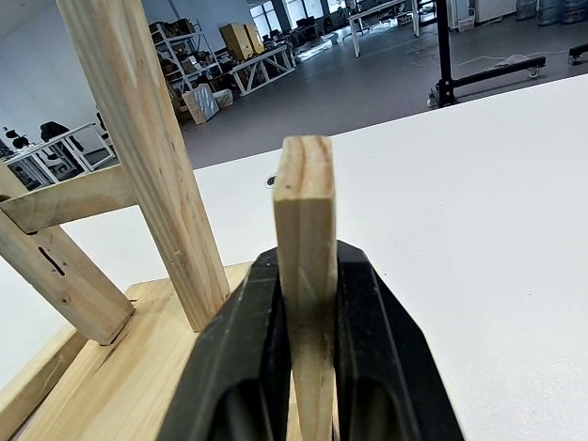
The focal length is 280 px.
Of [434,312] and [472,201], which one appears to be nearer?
[434,312]

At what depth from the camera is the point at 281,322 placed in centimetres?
6.5

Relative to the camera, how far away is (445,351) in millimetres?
157

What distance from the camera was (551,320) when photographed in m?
0.15

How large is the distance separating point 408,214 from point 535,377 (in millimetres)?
154

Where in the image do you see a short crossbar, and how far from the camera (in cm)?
(306,196), 5.8 cm

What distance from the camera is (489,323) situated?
0.524 feet

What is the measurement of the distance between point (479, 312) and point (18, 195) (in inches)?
12.48

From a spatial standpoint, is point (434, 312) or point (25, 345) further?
point (25, 345)

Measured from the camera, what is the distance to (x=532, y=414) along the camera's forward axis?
0.12 m

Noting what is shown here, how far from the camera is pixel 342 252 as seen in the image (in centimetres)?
7.8

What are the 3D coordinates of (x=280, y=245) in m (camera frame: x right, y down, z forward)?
(-0.003, 0.006, 0.062)

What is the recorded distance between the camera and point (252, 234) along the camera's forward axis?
0.33 m

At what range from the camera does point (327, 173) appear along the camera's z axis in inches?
2.51

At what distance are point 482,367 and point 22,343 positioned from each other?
17.64 inches

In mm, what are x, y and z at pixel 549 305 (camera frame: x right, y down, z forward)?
(147, 49, 155)

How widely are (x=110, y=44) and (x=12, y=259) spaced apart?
0.564 ft

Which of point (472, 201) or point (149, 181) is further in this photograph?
point (472, 201)
